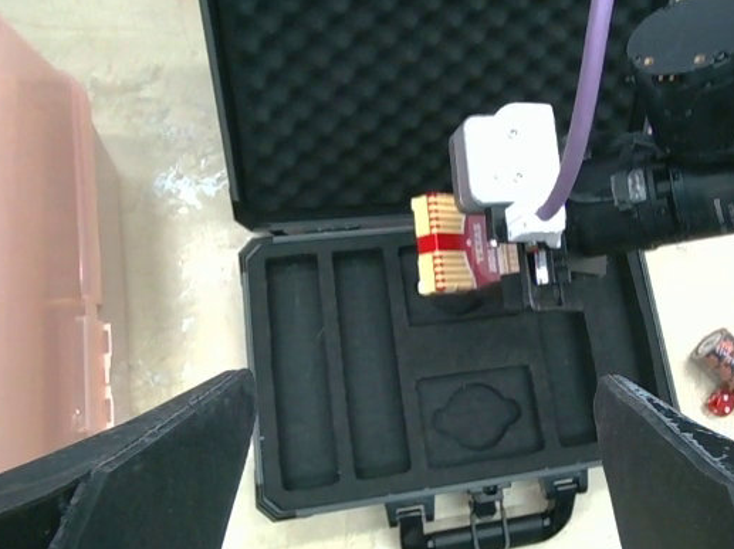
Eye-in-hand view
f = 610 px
How far does the hand need to go straight ahead to be even with the black case at (378,37)? Round it.
=> Around 34 cm forward.
lateral offset of the black case at (378,37) from the gripper fingers? Round it.
=> That's 5 cm to the left.
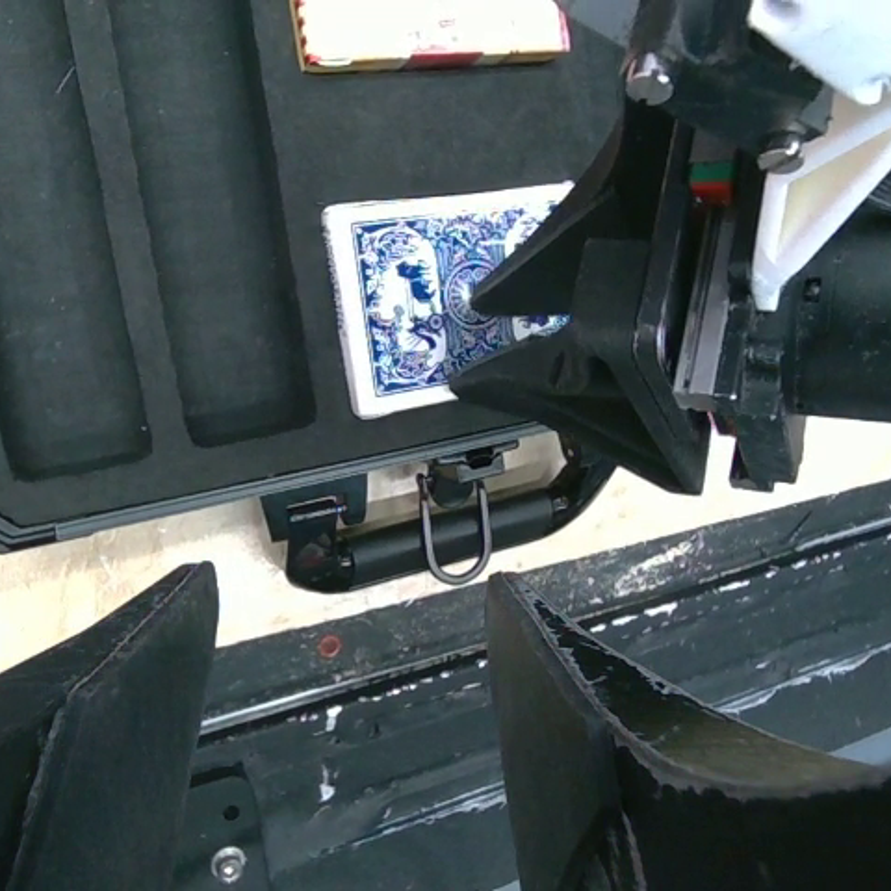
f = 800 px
How far does the hand need to go straight ahead to be even with the blue card deck at (416,249)? Round it.
=> Around 14 cm forward.
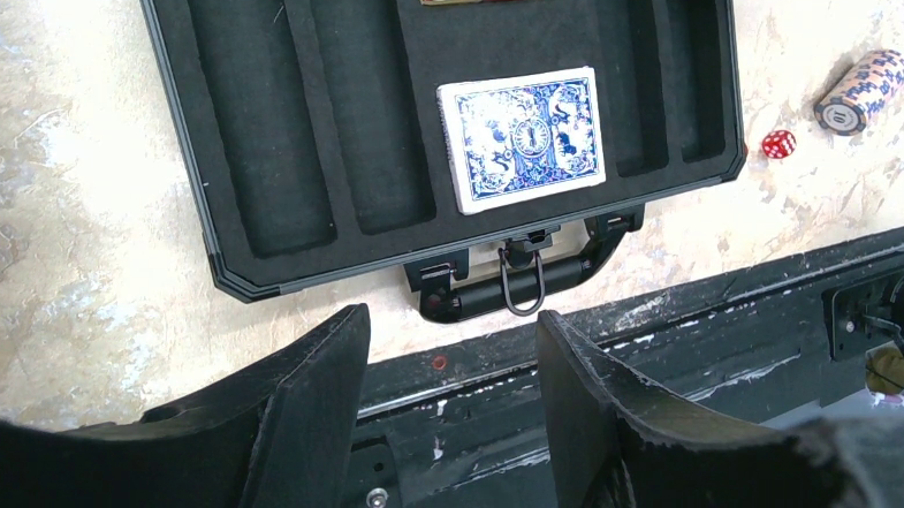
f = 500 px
How far does the hand need to go straight ahead to be even with the blue card deck at (519,121)? Round it.
=> Around 14 cm forward.
